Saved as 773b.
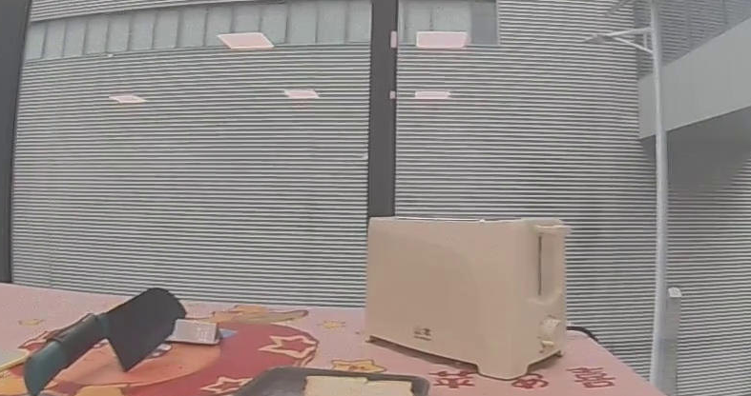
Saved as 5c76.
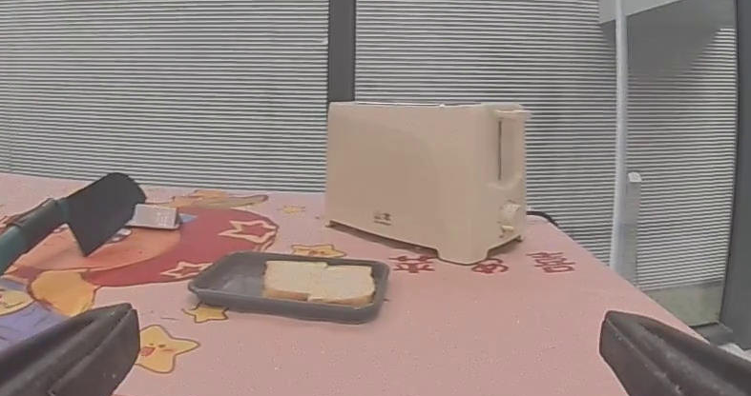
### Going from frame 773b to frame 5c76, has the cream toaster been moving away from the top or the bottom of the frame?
the bottom

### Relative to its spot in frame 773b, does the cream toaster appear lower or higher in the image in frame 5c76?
higher

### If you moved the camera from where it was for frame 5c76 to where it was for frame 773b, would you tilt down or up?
up

